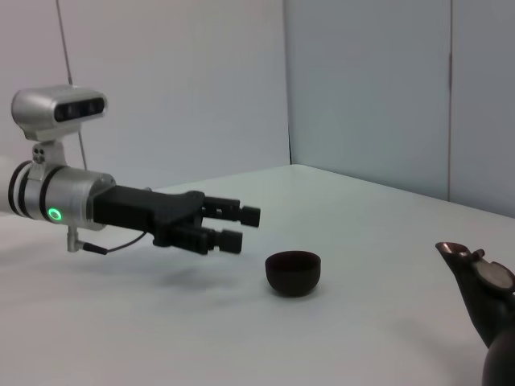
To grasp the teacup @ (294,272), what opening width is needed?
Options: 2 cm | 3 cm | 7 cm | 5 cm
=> 5 cm
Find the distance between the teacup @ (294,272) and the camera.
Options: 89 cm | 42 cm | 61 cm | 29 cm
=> 42 cm
